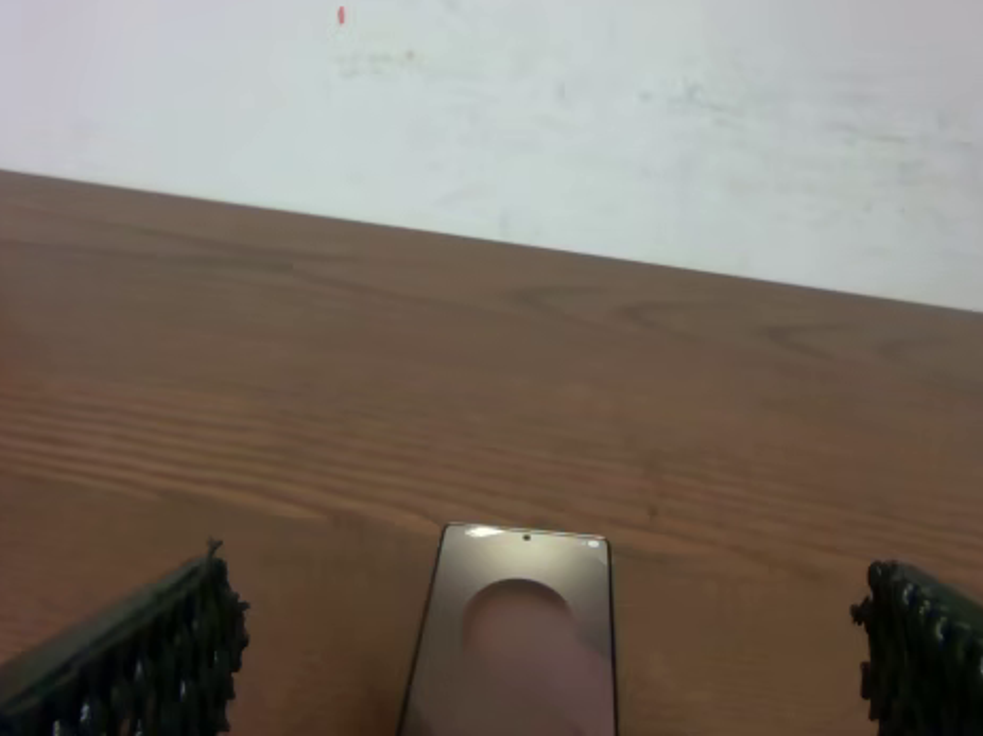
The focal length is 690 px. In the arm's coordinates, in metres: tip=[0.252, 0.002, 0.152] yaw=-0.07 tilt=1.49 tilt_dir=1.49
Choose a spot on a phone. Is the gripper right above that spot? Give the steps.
Phone: at (514, 654)
Going straight down, the gripper lands: below the image
Offset right in the image: about 0.003 m
Offset up in the image: about 0.109 m
Image right, in the arm's axes = (cos(yaw), sin(yaw)) = (cos(-0.07), sin(-0.07)) = (0.998, -0.070)
Image up, in the arm's axes = (-sin(yaw), cos(yaw)) = (0.070, 0.998)
Move = offset right * image right + offset up * image up = 0.003 * (0.998, -0.070) + 0.109 * (0.070, 0.998) = (0.011, 0.109) m
New position = tip + move = (0.252, 0.002) + (0.011, 0.109) = (0.263, 0.111) m
Distance to move = sqrt(0.011^2 + 0.109^2) = 0.110 m
Lined up (within 0.02 m)? 0.110 >= 0.02, so no
